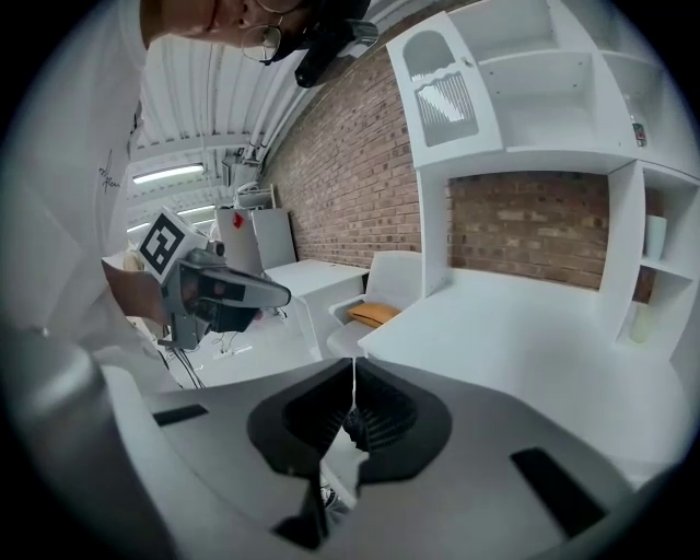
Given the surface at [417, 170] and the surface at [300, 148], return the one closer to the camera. surface at [417, 170]
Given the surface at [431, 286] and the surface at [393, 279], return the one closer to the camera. surface at [431, 286]
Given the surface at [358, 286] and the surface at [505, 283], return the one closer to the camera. surface at [505, 283]
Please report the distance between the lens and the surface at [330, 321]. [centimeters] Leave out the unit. 108.1
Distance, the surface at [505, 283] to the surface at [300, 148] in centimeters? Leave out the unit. 223.9
